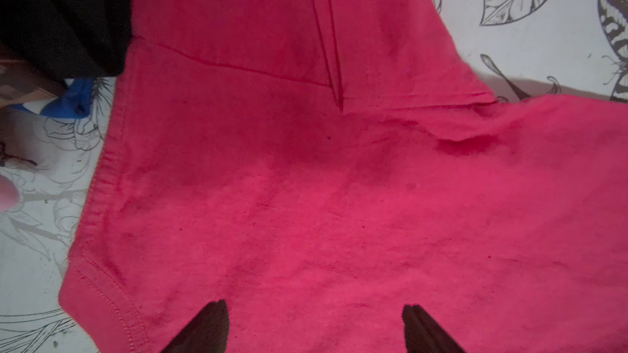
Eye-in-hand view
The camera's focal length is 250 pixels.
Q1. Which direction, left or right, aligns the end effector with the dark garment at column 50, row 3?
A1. Confirmed: left.

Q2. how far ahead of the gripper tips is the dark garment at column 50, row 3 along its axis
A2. 6.0 centimeters from the fingertips.

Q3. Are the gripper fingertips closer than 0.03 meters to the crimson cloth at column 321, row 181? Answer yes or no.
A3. No

